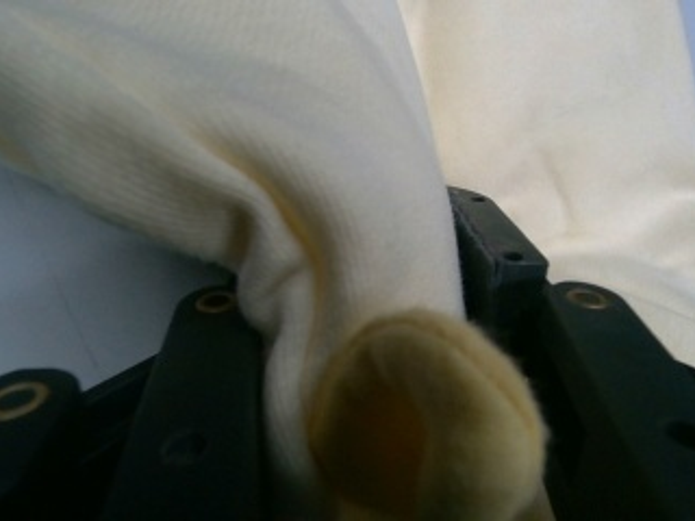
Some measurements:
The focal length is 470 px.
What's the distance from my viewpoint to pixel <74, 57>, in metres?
about 0.063 metres
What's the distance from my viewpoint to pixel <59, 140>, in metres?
about 0.063 metres
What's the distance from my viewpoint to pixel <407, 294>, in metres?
about 0.071 metres
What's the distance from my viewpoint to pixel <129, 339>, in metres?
about 0.092 metres
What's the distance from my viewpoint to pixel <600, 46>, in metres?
about 0.166 metres
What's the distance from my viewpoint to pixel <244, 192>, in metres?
about 0.067 metres
